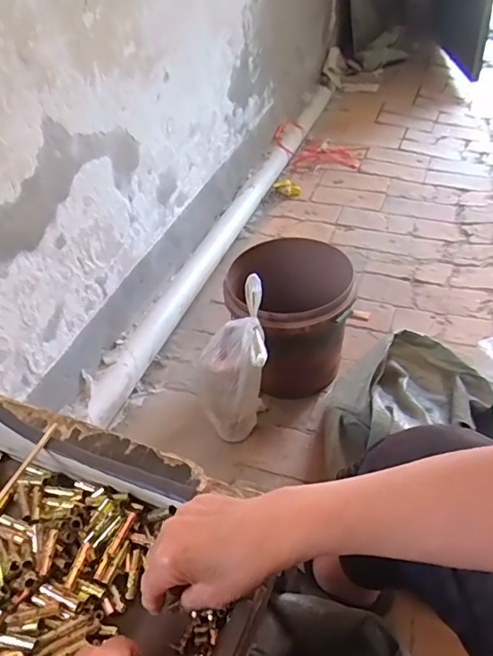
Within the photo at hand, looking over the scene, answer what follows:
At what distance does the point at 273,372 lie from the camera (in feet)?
3.513

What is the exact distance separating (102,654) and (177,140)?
3.736ft

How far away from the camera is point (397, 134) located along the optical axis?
6.758 ft

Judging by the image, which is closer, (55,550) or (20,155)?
(55,550)

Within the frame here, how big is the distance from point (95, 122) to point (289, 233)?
0.785 m

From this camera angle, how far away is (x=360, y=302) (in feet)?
4.290

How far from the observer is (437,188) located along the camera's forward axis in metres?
1.741

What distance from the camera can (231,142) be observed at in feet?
5.044

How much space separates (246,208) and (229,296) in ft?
2.345

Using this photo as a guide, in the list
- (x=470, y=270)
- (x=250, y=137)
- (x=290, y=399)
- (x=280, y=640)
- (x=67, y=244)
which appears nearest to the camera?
(x=280, y=640)

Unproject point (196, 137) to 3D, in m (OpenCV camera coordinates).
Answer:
(-0.126, -0.485, 1.316)

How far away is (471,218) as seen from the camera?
5.247 ft

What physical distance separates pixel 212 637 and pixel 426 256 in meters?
1.295

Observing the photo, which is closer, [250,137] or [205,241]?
[205,241]

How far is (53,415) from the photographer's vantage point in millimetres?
594

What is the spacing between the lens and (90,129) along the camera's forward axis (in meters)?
0.930

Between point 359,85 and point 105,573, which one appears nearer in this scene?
point 105,573

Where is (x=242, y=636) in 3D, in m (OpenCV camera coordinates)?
(-0.003, 0.226, 0.358)

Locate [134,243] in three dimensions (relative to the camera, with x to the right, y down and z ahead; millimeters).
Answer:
(-251, -187, 1147)

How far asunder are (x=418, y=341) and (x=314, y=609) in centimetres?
48.0

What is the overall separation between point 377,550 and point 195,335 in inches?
37.81

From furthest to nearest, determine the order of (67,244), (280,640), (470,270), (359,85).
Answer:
(359,85) → (470,270) → (67,244) → (280,640)

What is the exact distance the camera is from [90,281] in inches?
40.40
